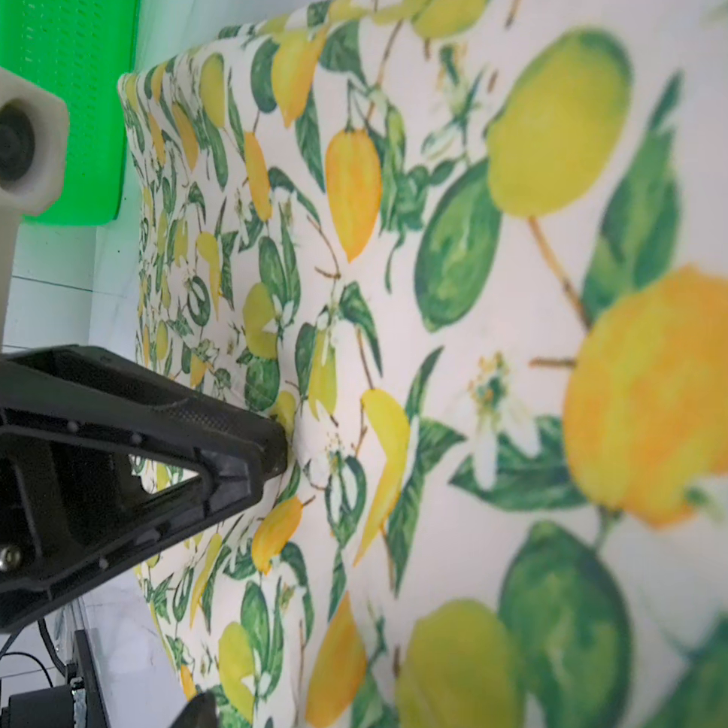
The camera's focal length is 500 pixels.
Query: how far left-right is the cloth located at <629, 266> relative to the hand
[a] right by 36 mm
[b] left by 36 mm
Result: a
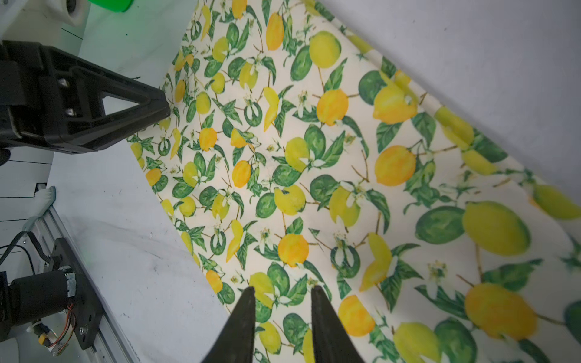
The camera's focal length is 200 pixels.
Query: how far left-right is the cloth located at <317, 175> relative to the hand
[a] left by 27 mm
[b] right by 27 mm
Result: b
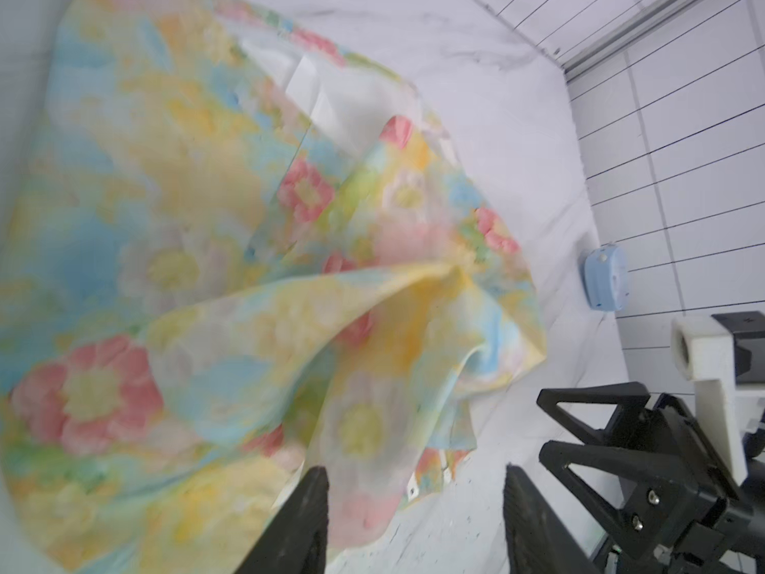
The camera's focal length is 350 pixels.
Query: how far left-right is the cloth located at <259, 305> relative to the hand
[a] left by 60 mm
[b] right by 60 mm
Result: a
